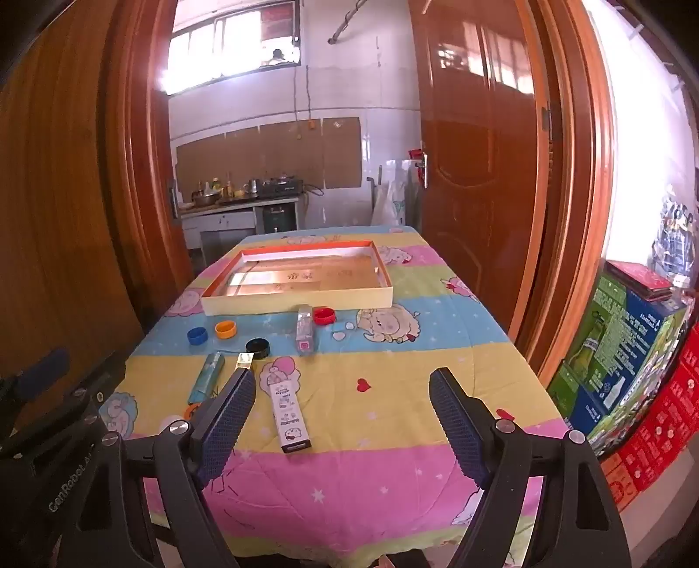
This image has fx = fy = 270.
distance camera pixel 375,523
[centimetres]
14 cm
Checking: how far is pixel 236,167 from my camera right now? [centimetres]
213 cm
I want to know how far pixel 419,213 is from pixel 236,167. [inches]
66 in
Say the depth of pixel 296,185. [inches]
73 in
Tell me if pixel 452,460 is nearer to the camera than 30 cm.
yes
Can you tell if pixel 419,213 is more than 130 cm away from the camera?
yes
